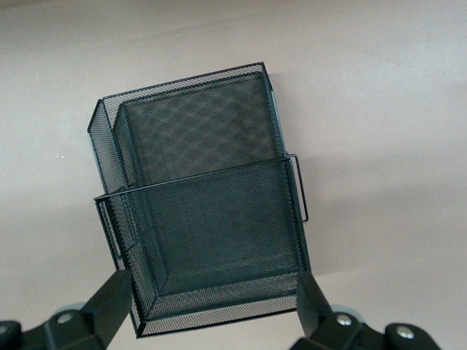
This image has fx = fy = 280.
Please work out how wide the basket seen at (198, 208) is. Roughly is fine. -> 25 centimeters
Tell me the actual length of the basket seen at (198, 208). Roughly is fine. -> 38 centimeters
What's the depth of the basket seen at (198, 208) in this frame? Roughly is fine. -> 50 centimeters
